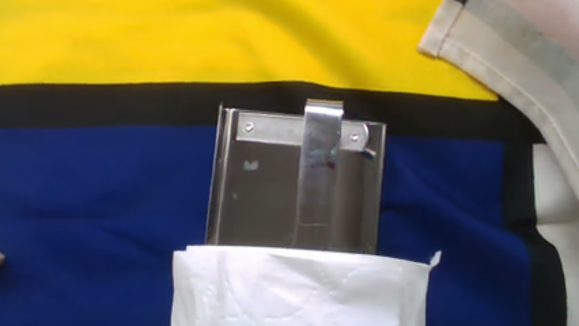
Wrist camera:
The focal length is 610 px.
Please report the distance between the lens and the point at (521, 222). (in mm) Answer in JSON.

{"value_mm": 374}

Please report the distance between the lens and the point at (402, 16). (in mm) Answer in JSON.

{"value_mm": 390}

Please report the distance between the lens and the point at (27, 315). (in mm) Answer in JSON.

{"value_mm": 357}

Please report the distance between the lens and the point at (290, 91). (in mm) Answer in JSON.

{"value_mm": 380}

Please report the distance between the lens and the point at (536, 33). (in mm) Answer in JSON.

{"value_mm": 348}

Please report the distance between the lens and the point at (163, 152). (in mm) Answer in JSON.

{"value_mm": 373}

